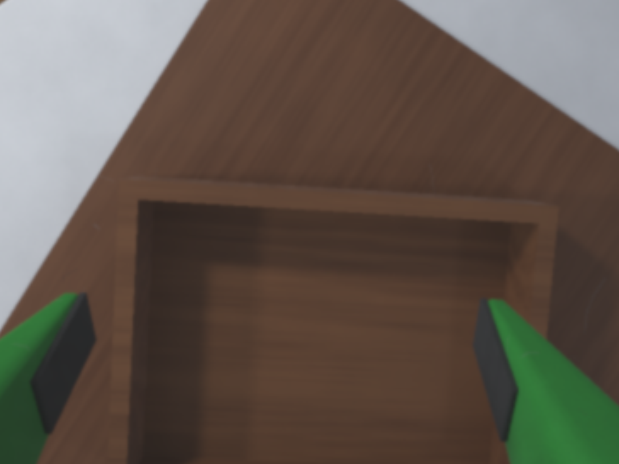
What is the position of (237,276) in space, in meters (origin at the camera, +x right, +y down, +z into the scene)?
(-0.034, 0.021, 0.301)

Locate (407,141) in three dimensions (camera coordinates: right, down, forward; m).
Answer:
(0.046, -0.043, 0.299)

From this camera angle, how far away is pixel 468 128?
30.0cm

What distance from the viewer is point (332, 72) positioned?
11.57 inches

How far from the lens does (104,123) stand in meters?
0.29

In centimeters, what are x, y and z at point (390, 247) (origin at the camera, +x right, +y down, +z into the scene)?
(3.8, 0.7, 30.2)

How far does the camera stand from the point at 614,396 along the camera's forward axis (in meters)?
0.32

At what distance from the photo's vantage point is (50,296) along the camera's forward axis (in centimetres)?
30.2

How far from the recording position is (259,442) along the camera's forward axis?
12.24 inches

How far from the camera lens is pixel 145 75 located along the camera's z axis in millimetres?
293

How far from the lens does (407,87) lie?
0.972 feet

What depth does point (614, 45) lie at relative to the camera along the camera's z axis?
299 millimetres
